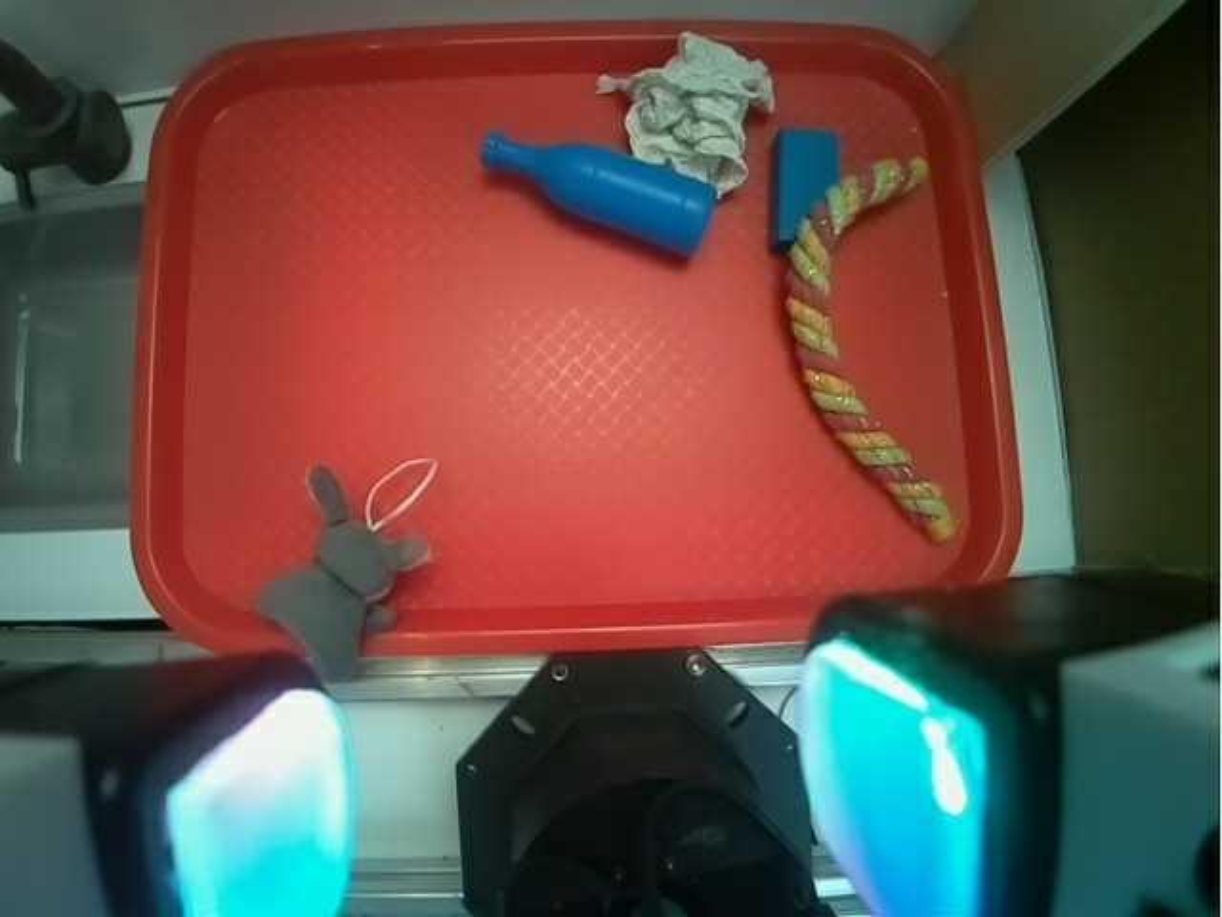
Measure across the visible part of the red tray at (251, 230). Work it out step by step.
Actual size ≈ 40.0 cm
Edge pixels: (138, 343), (997, 333)
Size in pixels = √((997 − 138)² + (343 − 333)²) = 859 px
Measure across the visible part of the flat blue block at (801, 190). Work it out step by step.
Actual size ≈ 2.5 cm
Edge pixels: (772, 190), (825, 190)
Size in pixels = 825 − 772 = 53 px
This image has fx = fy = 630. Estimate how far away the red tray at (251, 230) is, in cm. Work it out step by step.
Depth = focal length × actual size ÷ size in pixels = 630 × 40.0 ÷ 859 = 29.3 cm
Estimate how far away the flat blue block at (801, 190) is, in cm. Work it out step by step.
Depth = focal length × actual size ÷ size in pixels = 630 × 2.5 ÷ 53 = 29.7 cm
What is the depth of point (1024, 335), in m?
0.295
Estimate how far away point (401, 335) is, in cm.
29.4
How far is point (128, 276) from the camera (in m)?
0.298
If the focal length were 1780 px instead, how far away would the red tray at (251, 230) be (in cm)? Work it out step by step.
Depth = focal length × actual size ÷ size in pixels = 1780 × 40.0 ÷ 859 = 82.9 cm
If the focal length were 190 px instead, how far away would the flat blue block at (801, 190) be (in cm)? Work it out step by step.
Depth = focal length × actual size ÷ size in pixels = 190 × 2.5 ÷ 53 = 9.0 cm
